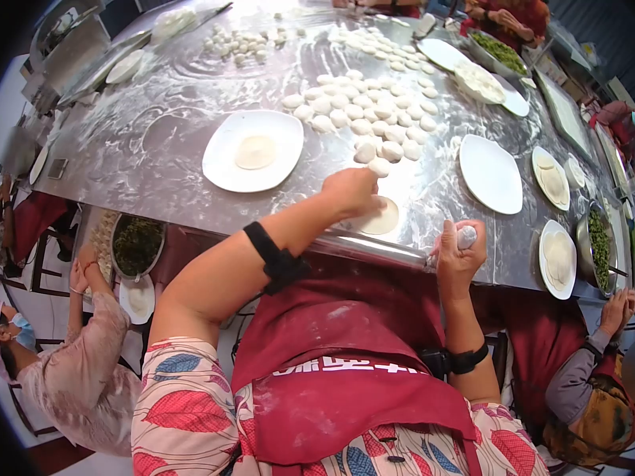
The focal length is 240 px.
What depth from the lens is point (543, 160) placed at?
423 mm

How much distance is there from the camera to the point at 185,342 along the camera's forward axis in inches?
7.15

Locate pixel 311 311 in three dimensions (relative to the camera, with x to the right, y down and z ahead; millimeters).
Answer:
(-10, 117, 376)

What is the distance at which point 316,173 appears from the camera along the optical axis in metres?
0.413

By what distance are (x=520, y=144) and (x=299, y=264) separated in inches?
26.20

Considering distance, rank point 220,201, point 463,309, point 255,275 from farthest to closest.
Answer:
point 220,201 → point 463,309 → point 255,275

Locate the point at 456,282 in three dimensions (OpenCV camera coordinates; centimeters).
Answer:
(18.5, 5.9, 28.2)

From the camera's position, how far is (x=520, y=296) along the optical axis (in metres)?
0.556

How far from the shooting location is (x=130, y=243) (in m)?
0.600

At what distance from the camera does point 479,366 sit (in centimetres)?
27.2

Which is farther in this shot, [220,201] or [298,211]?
[220,201]

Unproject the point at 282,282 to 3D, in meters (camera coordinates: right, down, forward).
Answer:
(-0.045, 0.056, 0.305)

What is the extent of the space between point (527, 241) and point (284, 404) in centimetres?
55.6

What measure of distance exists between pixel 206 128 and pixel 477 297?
3.058ft

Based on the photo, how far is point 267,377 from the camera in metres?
0.247

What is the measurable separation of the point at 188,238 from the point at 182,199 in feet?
1.740

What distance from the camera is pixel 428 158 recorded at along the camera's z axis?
42.0cm

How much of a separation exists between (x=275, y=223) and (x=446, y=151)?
387 millimetres

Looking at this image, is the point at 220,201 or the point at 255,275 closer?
the point at 255,275

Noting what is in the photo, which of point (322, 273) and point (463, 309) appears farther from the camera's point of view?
point (322, 273)

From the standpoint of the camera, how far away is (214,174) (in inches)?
15.50

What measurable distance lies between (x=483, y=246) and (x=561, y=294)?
0.362 meters

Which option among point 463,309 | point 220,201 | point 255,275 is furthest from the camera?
point 220,201
